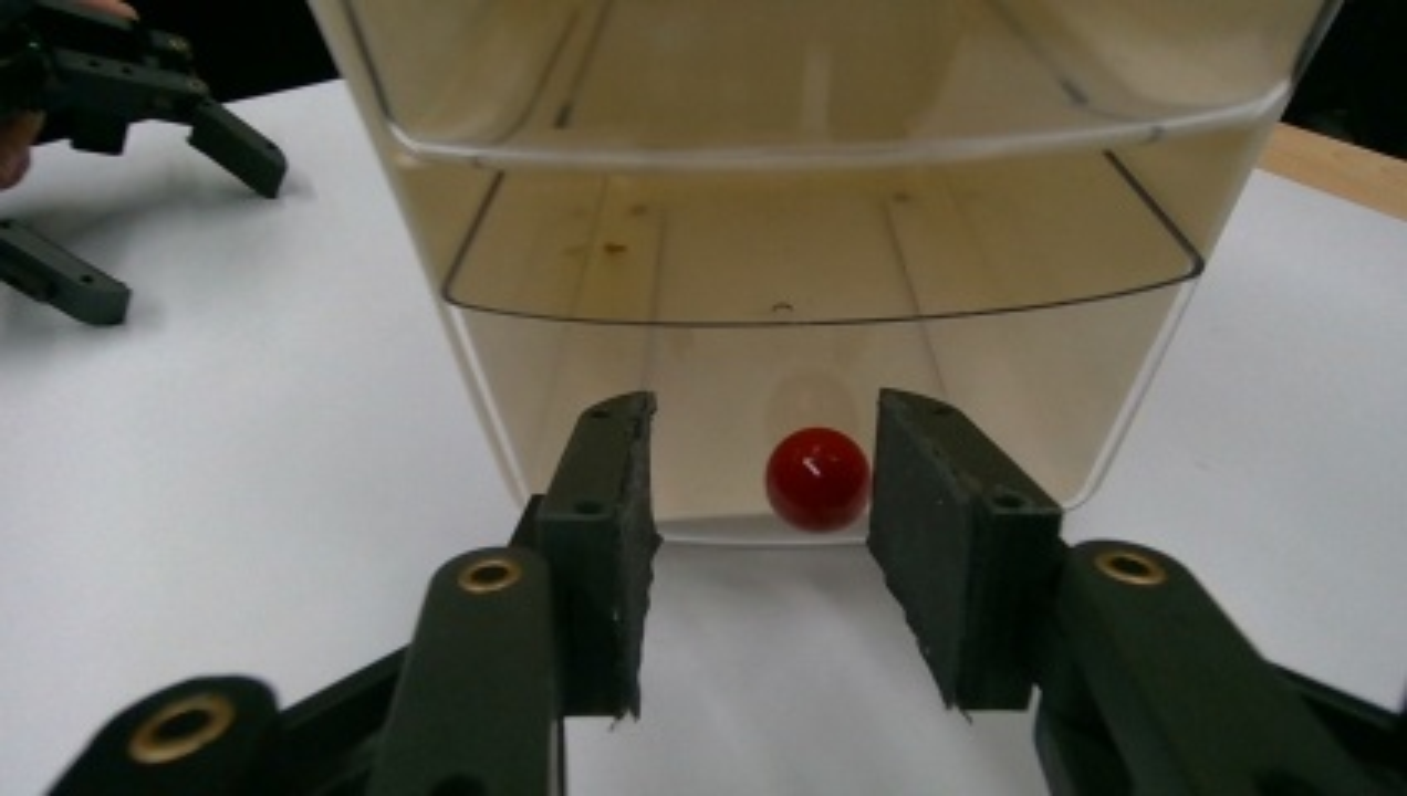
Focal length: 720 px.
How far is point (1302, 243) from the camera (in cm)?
25.6
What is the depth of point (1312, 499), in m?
0.18
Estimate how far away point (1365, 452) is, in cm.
19.0
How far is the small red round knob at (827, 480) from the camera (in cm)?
10.9
